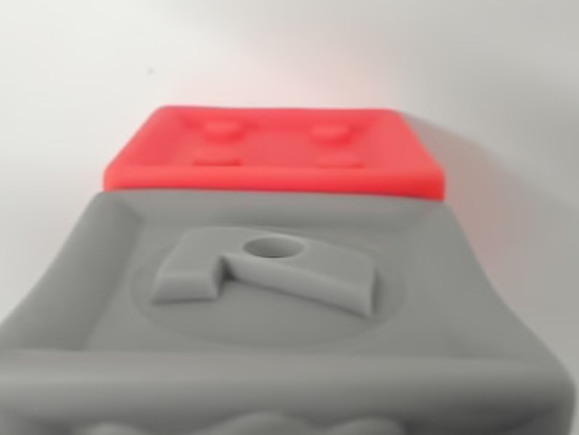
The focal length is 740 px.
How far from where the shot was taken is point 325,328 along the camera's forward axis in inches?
3.15

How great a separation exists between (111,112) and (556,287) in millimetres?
108

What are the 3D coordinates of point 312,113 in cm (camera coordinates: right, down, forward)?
(0.5, -2.2, 15.6)

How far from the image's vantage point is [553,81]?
0.16 metres

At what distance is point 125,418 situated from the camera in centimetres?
7.0

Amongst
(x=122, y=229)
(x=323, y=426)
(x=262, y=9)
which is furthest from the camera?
(x=262, y=9)

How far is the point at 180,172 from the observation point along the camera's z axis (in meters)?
0.11

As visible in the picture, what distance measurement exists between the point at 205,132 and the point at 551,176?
0.257 ft

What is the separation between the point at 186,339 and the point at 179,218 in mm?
29

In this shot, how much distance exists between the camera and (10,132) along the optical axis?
16.1 cm

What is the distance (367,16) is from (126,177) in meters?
0.07

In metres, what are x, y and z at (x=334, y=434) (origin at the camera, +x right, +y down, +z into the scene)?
(0.004, 0.020, 0.071)

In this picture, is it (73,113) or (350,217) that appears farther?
(73,113)

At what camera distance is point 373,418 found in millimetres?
71

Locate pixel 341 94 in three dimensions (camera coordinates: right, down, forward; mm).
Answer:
(11, -27, 159)

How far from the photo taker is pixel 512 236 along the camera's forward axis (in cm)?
16.9

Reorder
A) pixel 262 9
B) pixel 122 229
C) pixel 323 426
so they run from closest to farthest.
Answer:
pixel 323 426 → pixel 122 229 → pixel 262 9

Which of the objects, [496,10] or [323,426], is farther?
[496,10]

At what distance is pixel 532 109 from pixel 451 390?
0.340 ft

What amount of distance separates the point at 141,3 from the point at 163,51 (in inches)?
0.42

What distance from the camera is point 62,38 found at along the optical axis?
154 millimetres

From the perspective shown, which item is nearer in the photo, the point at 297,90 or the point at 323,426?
the point at 323,426

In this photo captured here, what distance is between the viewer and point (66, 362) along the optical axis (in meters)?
0.07
